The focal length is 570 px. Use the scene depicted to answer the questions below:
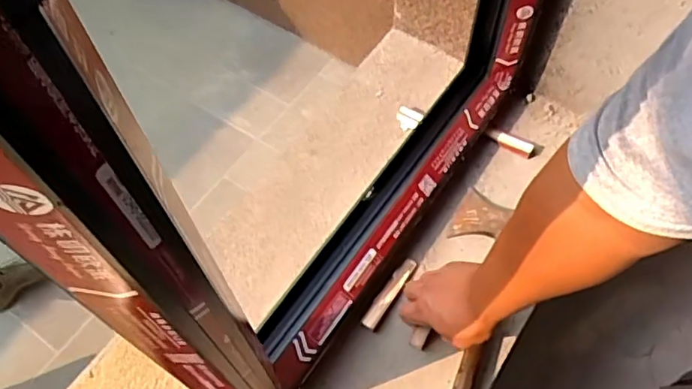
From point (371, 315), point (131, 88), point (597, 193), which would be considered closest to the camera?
point (597, 193)

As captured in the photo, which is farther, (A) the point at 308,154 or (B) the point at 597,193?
(A) the point at 308,154

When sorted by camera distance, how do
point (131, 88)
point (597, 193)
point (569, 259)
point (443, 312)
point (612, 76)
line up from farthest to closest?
1. point (131, 88)
2. point (612, 76)
3. point (443, 312)
4. point (569, 259)
5. point (597, 193)

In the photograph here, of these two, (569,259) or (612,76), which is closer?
(569,259)

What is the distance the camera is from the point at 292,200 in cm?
89.4

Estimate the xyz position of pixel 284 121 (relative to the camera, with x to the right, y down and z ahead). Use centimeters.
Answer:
(-22.9, -27.1, 212.1)

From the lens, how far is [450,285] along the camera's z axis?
2.270ft

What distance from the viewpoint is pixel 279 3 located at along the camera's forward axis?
2103 mm

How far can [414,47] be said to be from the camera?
1.045 m

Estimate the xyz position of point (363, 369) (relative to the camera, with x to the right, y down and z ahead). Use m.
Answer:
(0.023, 0.231, 0.759)

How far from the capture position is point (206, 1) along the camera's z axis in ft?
6.915

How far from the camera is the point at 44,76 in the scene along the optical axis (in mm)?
177

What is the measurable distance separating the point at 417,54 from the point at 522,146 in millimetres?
266

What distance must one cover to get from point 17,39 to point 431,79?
89.9 centimetres

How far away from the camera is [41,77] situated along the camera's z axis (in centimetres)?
17.6

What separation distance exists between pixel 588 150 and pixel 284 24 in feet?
6.565

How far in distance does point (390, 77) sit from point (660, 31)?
0.419 metres

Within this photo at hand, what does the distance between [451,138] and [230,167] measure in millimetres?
1283

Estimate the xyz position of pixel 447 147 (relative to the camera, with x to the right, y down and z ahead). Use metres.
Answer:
(0.153, -0.070, 0.859)

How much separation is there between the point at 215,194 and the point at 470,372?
1.416m

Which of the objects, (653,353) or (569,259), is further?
(653,353)

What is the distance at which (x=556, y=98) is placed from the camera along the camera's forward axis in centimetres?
95.8

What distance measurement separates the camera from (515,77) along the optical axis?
922 mm
